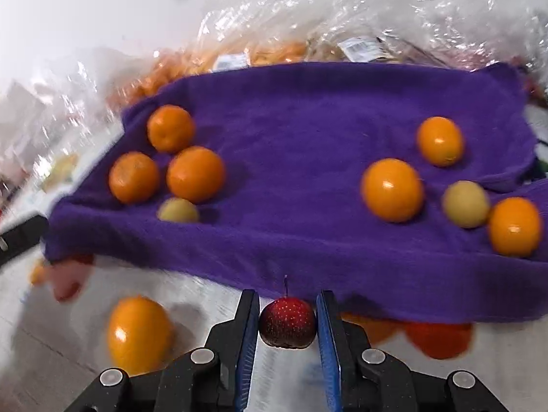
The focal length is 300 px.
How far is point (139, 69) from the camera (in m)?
0.344
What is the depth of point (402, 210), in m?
0.150
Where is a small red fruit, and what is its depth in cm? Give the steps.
Location: (287, 323)
Opposite edges: (273, 346), (304, 300)
Span in pixels = sqrt((304 - 273)**2 + (346 - 300)**2) = 55 px
True span ~ 2.2 cm
Depth = focal length * true span / span in pixels = 300 * 2.2 / 55 = 12.0 cm
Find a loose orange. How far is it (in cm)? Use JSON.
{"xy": [139, 332], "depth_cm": 12.2}
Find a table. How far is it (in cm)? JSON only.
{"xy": [501, 383], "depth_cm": 9.7}
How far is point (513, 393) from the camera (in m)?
0.091
